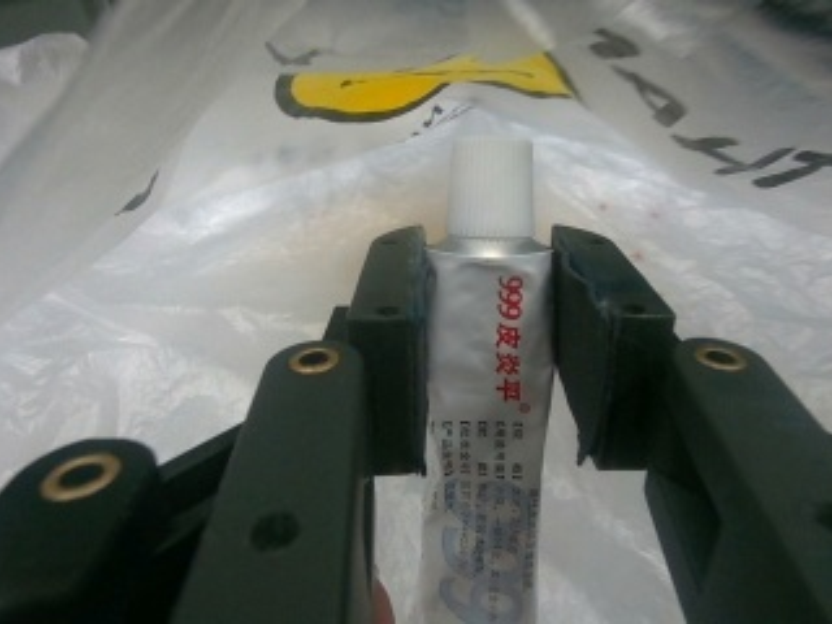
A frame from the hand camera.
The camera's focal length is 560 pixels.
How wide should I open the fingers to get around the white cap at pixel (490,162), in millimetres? 16 mm
